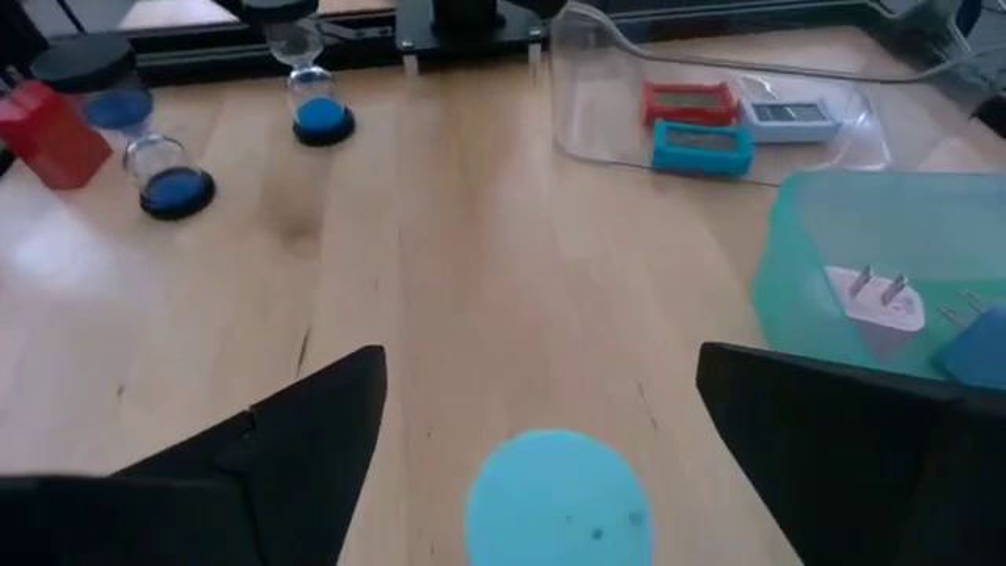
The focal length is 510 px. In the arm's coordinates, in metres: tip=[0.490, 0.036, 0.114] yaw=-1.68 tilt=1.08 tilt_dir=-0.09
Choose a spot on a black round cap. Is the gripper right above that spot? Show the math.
Black round cap: at (82, 65)
Spot straight below the gripper: (546, 431)
Gap right in the picture ≈ -0.231 m
Gap up in the picture ≈ 0.202 m
Picture right, in the arm's axes = (cos(yaw), sin(yaw)) = (cos(-1.68), sin(-1.68)) = (-0.109, -0.994)
Picture up, in the arm's axes = (-sin(yaw), cos(yaw)) = (0.994, -0.109)
Move = gap right × picture right + gap up × picture up = -0.231 × (-0.109, -0.994) + 0.202 × (0.994, -0.109) = (0.226, 0.208) m
Target = tip + move = (0.490, 0.036) + (0.226, 0.208) = (0.716, 0.244) m
Length of the move = √(0.226² + 0.208²) = 0.307 m
Lined up (within 0.02 m)? 0.307 ≥ 0.02, so no
